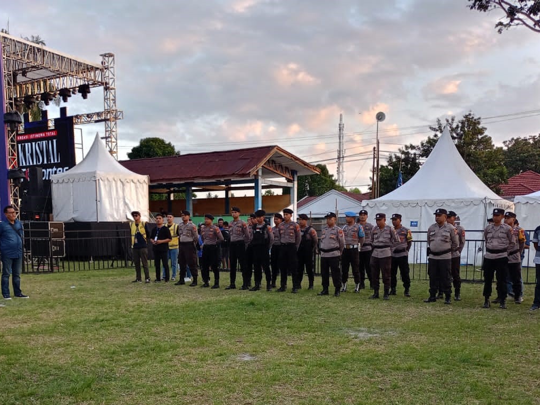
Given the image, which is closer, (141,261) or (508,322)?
(508,322)

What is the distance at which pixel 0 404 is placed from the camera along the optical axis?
152 inches

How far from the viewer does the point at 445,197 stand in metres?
16.8

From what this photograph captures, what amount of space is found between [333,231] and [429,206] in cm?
802

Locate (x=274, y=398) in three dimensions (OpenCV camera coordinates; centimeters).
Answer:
(3, 159, 410)

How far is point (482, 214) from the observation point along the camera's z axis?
16252 millimetres

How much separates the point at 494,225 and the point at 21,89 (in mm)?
26589

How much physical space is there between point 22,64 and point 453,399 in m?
23.8

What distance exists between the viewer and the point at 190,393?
4.17 meters

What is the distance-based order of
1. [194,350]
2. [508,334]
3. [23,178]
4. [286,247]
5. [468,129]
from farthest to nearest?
1. [468,129]
2. [23,178]
3. [286,247]
4. [508,334]
5. [194,350]

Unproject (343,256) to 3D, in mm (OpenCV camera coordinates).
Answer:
(1519, 1125, 10549)

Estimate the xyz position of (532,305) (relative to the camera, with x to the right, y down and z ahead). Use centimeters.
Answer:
(431, 170, 858)

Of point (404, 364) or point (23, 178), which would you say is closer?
point (404, 364)

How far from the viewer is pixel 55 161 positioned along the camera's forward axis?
70.3ft

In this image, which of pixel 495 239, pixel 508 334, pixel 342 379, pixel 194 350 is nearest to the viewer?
pixel 342 379

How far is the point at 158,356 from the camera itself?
5.24m

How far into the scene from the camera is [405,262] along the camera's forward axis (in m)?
10.0

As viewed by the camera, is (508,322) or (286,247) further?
(286,247)

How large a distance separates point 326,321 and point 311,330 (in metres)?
0.65

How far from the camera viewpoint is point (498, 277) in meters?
8.75

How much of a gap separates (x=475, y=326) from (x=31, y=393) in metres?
5.57

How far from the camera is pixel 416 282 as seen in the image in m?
12.3

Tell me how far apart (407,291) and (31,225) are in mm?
10493
